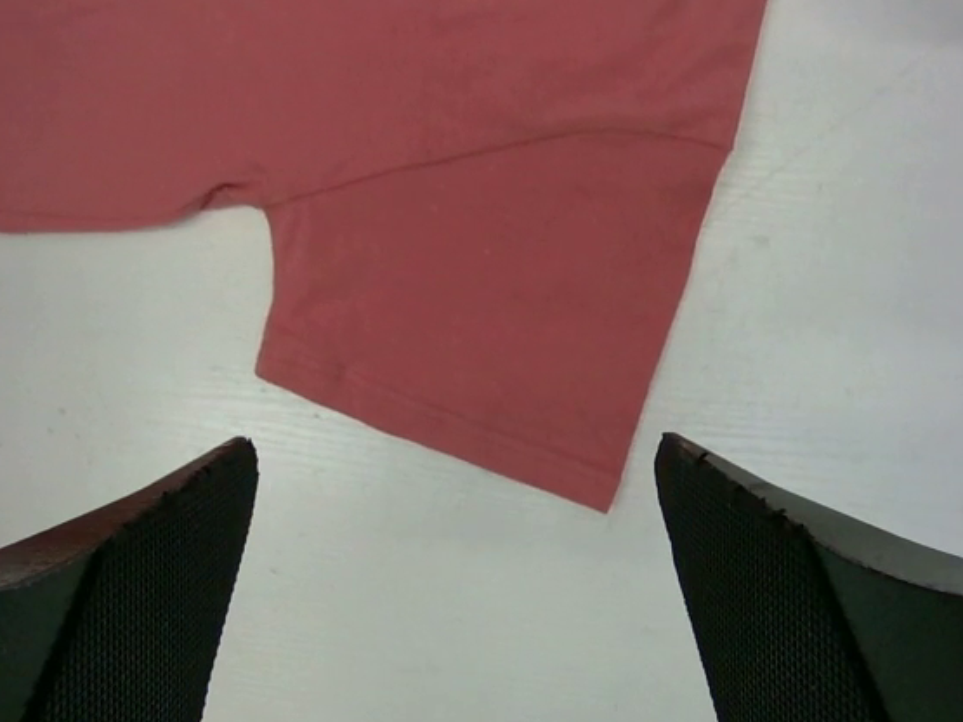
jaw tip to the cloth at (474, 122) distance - 21 cm
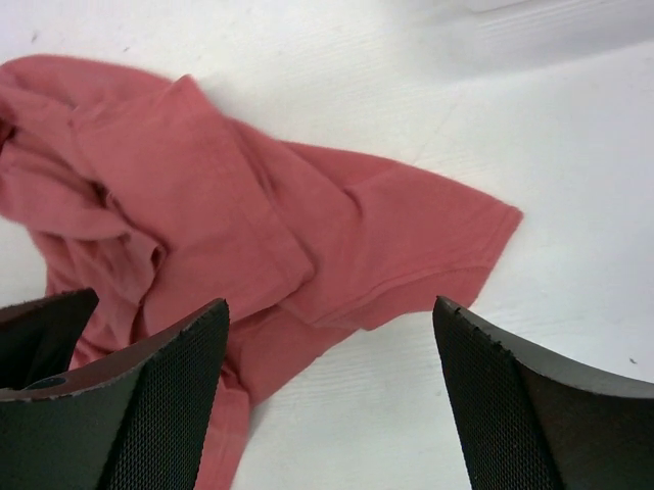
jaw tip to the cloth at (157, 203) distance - 18 cm
